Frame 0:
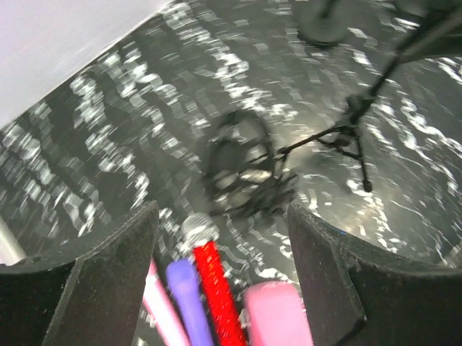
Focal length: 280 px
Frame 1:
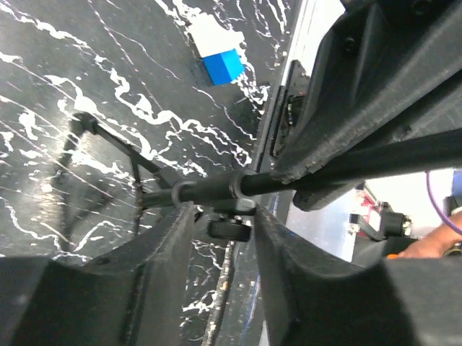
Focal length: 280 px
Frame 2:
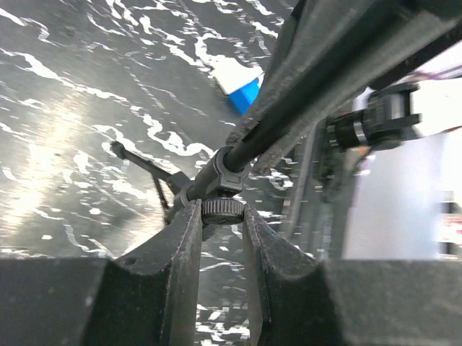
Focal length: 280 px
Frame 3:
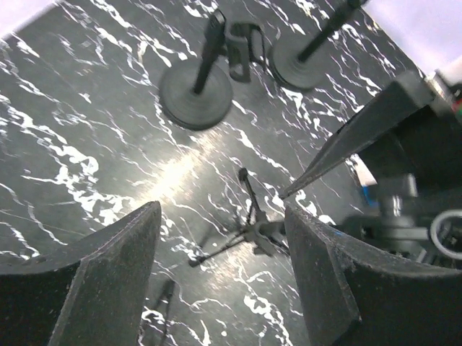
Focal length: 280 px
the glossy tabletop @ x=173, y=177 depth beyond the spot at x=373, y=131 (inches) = 9.6
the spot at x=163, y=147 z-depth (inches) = 16.6
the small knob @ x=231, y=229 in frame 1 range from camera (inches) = 5.8
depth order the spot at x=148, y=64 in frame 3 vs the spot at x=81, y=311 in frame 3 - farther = spot at x=148, y=64 in frame 3
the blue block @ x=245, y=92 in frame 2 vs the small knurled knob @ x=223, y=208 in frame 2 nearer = small knurled knob
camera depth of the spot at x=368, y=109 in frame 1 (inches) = 3.6
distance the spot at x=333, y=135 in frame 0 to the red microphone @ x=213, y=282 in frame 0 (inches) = 13.1
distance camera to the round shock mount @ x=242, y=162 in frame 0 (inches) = 20.2
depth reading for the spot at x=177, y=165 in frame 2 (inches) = 13.9
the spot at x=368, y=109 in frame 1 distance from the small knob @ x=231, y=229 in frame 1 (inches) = 3.4
